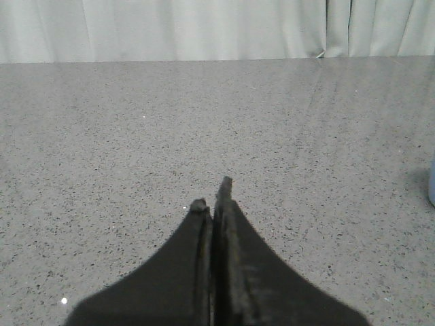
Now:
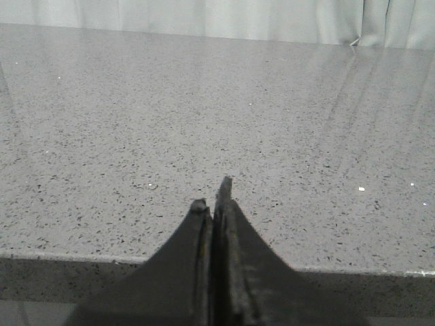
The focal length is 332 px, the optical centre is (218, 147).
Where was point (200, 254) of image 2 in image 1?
on the gripper
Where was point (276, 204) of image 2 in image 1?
hidden
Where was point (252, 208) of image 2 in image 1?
hidden
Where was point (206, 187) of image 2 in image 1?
hidden
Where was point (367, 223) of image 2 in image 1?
hidden
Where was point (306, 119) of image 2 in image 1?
[273, 167]
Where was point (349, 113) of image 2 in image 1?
[311, 155]
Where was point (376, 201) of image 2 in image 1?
[329, 264]
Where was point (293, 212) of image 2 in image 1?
hidden
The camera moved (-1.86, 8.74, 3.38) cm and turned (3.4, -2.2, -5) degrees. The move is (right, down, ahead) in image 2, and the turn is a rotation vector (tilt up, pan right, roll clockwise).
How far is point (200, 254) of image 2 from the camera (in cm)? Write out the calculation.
In image 1: it moves with the camera, so can't triangulate
Depth ≈ 8.5 cm
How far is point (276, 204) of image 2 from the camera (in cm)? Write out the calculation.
In image 1: hidden, so can't triangulate
Depth ≈ 23.5 cm
